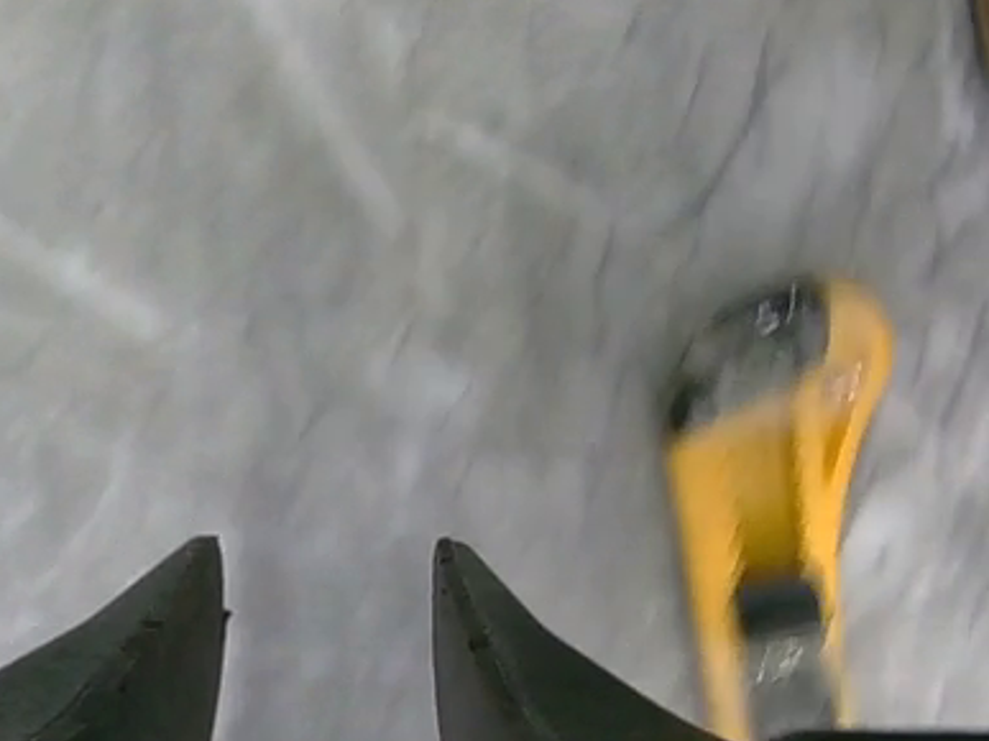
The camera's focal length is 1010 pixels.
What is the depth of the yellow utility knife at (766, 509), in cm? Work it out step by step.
Actual size ≈ 2.8 cm
Edge pixels: (670, 498), (842, 519)
Apparent size = √((842 - 670)² + (519 - 498)²) = 173 px
Distance from the camera = focal length · actual size / apparent size = 1010 · 2.8 / 173 = 16.3 cm
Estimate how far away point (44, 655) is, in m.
0.097
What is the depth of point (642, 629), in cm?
17.7
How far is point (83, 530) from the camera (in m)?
0.172
